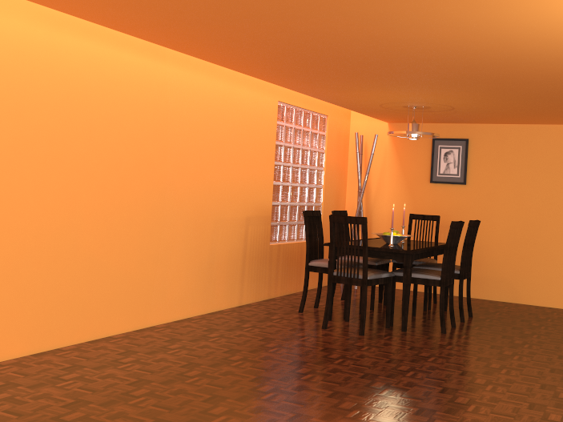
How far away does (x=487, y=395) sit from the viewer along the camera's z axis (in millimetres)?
3539

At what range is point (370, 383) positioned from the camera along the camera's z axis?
3.62m

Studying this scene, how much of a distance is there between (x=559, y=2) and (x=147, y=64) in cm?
267

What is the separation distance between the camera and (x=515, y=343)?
4851 mm

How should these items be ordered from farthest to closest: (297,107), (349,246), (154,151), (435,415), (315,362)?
(297,107) → (349,246) → (154,151) → (315,362) → (435,415)

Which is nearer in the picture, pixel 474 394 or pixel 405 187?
pixel 474 394

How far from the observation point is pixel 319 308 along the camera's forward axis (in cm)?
583

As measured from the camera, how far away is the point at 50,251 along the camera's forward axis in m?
3.89

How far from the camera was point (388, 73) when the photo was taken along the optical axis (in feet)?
14.4

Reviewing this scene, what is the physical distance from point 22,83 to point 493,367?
3025 mm

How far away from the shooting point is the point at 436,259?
21.1ft

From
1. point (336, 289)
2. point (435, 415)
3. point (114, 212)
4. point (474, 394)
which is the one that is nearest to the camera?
point (435, 415)

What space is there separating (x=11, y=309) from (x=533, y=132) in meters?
5.02

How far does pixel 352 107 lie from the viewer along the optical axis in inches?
246

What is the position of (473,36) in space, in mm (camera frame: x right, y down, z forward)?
(889, -807, 3248)

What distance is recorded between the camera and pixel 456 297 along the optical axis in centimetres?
697

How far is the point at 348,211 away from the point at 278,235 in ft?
4.98

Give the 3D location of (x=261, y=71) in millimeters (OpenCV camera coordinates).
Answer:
(-130, -909, 4600)

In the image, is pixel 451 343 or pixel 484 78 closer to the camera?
pixel 484 78

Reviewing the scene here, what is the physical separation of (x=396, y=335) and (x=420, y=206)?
2.56m

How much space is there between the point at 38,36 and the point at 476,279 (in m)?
4.84

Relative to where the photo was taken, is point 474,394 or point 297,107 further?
point 297,107

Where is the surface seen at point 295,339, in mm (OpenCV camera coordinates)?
(93, 822, 4574)
